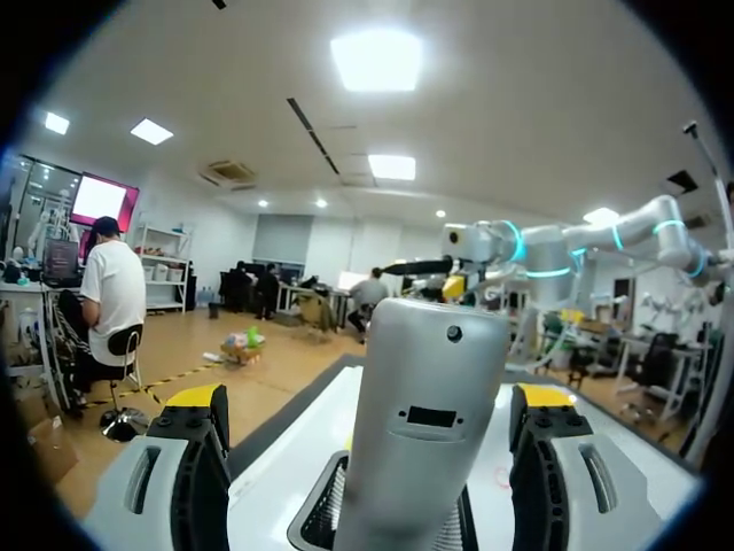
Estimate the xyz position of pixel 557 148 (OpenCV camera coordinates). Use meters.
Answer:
(1.965, -1.441, 1.711)

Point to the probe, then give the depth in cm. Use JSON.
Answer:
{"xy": [419, 426], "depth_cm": 6.9}

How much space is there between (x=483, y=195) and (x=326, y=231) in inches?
134.91

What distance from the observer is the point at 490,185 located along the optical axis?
3017mm

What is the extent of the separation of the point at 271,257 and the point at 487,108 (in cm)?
532.9

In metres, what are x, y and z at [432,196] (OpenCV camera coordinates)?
(0.978, -1.424, 3.703)

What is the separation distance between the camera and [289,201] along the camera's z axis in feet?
15.081

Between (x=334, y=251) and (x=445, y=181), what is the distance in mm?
2926

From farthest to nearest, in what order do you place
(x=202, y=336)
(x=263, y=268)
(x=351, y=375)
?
(x=263, y=268)
(x=202, y=336)
(x=351, y=375)

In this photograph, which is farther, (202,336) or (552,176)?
(202,336)

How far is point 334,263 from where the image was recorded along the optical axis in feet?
17.399

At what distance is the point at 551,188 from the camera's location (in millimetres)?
2546

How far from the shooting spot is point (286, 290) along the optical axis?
16.945 ft

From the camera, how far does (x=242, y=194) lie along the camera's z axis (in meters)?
4.226

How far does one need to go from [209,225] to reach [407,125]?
177.20 inches

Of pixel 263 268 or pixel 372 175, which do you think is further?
pixel 263 268

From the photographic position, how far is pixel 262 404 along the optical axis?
5.075 ft

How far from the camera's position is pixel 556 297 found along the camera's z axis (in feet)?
1.294
